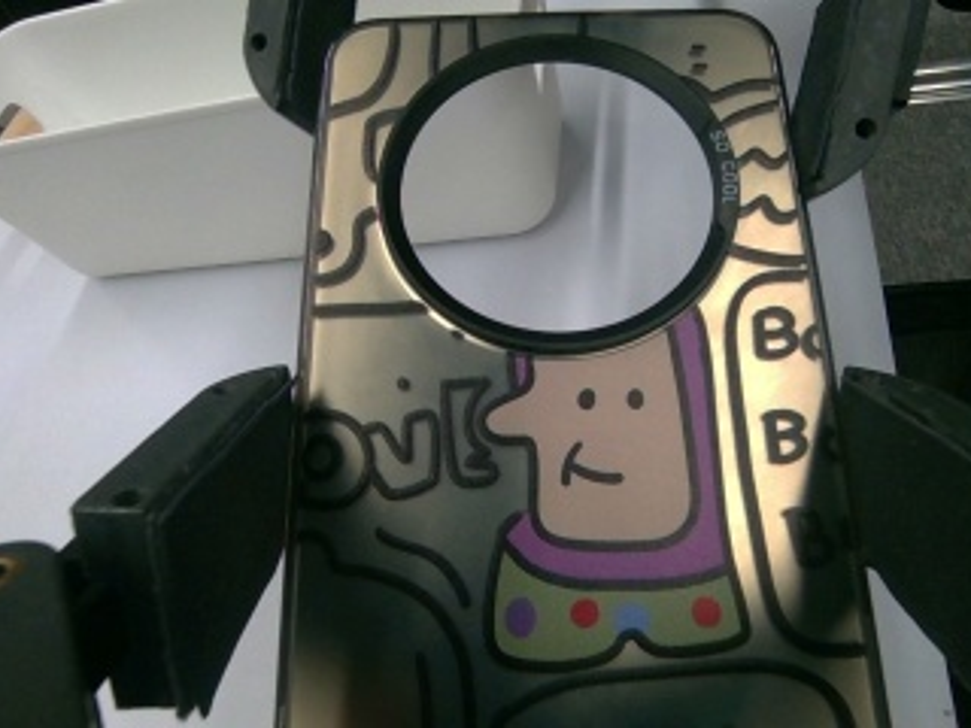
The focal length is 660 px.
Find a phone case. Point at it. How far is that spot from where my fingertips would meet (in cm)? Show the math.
Where the fingertips would meet: at (548, 408), depth ≈ 11.4 cm
Phone case: at (568, 562), depth ≈ 8.1 cm
Ahead = object depth - fingertip depth = 8.1 - 11.4 = -3.3 cm
Right of the fingertips ≈ 0.0 cm
Down from the fingertips ≈ 1.7 cm
Total distance = √(ahead² + right² + down²) = √((-3.3)² + 0.0² + 1.7²) = 3.7 cm
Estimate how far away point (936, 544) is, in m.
0.068
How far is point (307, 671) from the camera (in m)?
0.079
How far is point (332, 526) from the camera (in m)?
0.083
